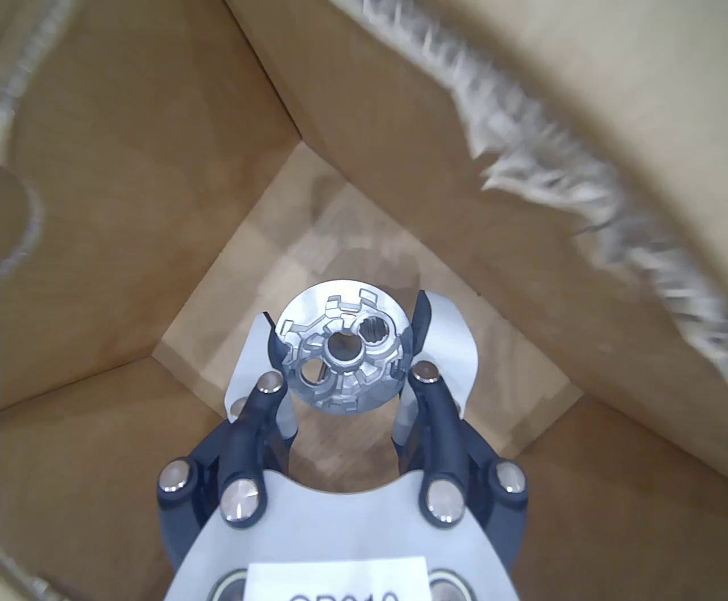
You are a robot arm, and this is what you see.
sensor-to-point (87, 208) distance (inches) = 4.1
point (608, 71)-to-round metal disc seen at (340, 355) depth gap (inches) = 2.5
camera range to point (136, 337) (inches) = 7.8
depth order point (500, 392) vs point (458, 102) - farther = point (500, 392)
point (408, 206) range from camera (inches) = 5.7
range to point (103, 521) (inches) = 5.2
